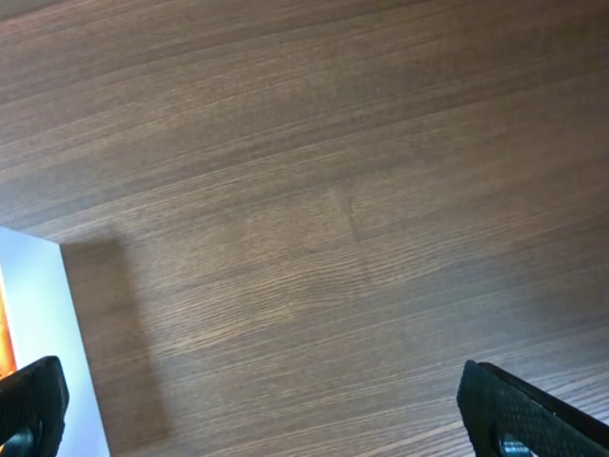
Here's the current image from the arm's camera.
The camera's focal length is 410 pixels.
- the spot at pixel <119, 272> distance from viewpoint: 36 cm
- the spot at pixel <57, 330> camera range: 31 cm
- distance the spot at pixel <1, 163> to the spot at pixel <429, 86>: 42 cm
